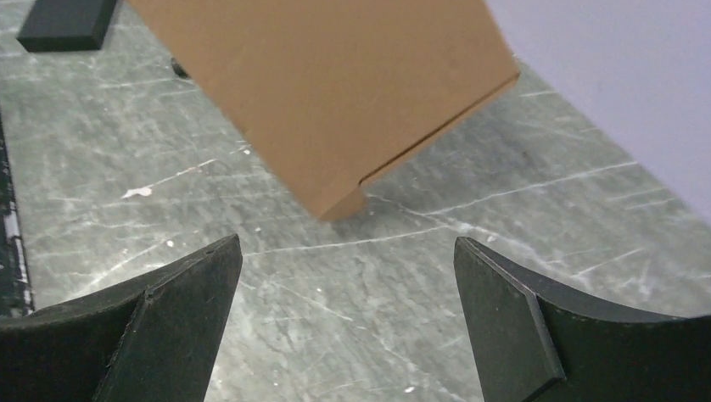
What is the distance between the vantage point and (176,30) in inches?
11.26

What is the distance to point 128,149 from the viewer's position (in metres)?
0.47

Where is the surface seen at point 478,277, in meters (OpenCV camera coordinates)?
(0.040, 0.025, 0.119)

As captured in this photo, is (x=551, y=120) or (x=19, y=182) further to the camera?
(x=551, y=120)

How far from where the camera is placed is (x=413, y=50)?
12.35 inches

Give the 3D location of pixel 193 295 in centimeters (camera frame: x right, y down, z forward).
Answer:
(-4.7, 2.8, 10.8)

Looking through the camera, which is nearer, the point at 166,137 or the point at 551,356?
the point at 551,356

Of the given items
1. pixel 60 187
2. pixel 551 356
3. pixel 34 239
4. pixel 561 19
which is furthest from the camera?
pixel 561 19

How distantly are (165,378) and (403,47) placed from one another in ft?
0.97

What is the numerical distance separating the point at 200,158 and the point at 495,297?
0.43m

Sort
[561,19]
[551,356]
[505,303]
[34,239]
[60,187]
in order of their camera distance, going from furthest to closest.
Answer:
1. [561,19]
2. [60,187]
3. [34,239]
4. [505,303]
5. [551,356]

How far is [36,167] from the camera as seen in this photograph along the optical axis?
446 millimetres

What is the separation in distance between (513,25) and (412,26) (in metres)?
0.36

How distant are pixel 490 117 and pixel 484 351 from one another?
46.2 centimetres

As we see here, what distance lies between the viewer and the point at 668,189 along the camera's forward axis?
1.535 feet

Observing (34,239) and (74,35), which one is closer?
(34,239)

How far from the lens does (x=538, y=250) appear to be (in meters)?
0.42

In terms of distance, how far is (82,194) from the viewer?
1.414 ft

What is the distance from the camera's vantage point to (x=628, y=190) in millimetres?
464

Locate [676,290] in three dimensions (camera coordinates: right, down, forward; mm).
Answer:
(358, 100, 400)

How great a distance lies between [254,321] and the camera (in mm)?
368

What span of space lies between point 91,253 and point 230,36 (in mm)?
281

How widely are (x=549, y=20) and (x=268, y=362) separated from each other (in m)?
0.57
